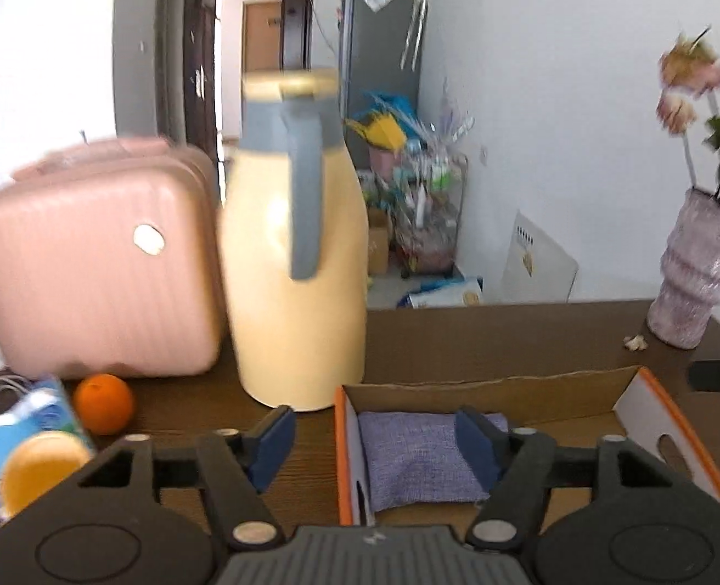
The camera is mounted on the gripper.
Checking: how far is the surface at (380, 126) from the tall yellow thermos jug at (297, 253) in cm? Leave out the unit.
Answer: 236
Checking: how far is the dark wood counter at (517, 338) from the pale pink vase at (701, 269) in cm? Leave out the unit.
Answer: 31
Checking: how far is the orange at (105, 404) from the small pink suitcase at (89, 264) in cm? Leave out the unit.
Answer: 14
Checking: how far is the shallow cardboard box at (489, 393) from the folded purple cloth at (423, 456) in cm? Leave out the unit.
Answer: 9
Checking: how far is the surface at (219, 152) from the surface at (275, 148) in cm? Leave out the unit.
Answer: 465
